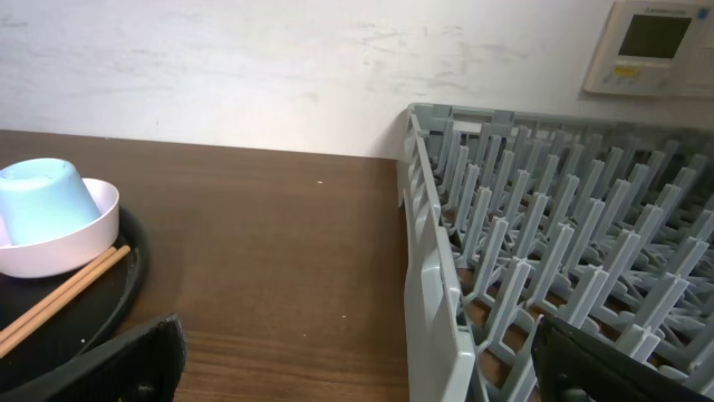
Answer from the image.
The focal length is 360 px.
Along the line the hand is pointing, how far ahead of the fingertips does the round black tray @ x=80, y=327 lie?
around 0.148 meters
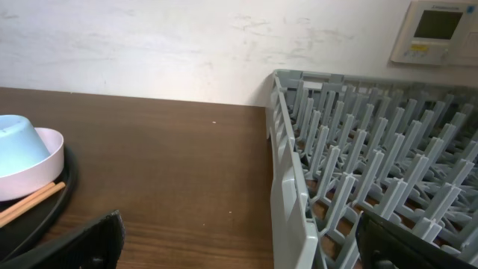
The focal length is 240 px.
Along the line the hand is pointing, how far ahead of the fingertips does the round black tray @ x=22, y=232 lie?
around 0.127 meters
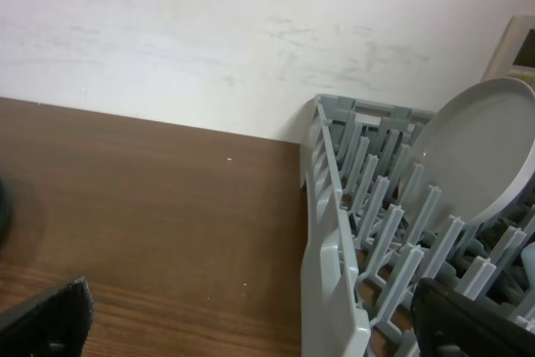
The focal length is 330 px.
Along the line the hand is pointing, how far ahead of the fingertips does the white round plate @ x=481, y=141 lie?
around 0.276 meters
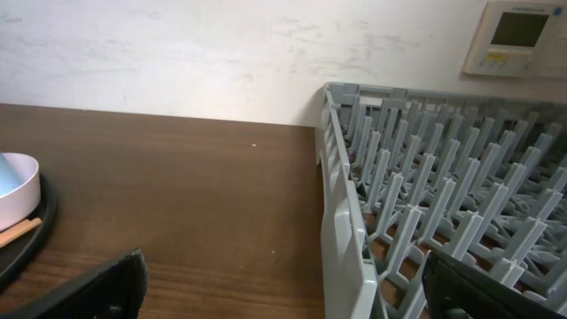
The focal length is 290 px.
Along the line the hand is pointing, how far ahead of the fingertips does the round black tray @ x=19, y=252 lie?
around 0.151 meters
